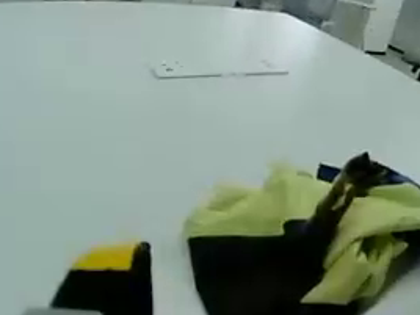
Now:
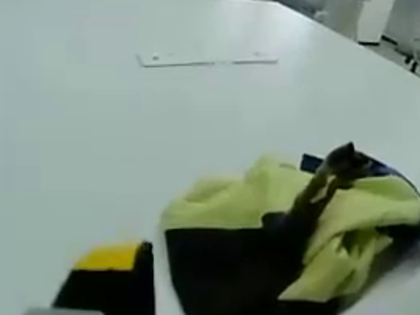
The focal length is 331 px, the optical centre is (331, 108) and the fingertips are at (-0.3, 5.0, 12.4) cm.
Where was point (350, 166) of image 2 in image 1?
[366, 175]
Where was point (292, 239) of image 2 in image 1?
[312, 245]
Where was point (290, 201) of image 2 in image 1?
[311, 209]
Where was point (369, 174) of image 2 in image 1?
[384, 182]
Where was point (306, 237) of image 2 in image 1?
[326, 243]
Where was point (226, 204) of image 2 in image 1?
[247, 212]
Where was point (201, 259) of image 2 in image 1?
[216, 264]
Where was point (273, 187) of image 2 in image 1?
[292, 195]
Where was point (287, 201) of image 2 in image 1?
[308, 209]
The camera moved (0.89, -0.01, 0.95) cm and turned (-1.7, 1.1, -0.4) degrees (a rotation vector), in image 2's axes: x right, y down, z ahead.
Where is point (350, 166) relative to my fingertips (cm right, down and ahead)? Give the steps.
Same point in image 1: (366, 175)
Lens distortion: small
Without the rotation = (366, 175) rotated by (1.7, -1.1, 0.4) degrees = (359, 165)
Parallax in x = 359 − 350 = 9 px, too small to triangulate
Estimated depth ≈ 32.6 cm
Right of the camera = (x − centre x) × depth / focal length = (350 − 331) × 32.6 / 331 = 1.9 cm
Down from the camera = (y − centre y) × depth / focal length = (166 − 108) × 32.6 / 331 = 5.7 cm
From the fingertips = (right, down, depth) − fingertips = (1.9, 5.7, 32.6) − (-0.3, 5.0, 12.4) = (2.2, 0.7, 20.2) cm
Between the fingers? no
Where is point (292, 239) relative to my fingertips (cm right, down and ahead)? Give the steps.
Same point in image 1: (312, 245)
Lens distortion: too large to triangulate
Estimated depth ≈ 24.2 cm
Right of the camera ≈ -3.0 cm
Down from the camera ≈ 10.2 cm
From the fingertips = (right, down, depth) − fingertips = (-3.0, 10.2, 24.2) − (-0.3, 5.0, 12.4) = (-2.7, 5.2, 11.8) cm
Between the fingers? no
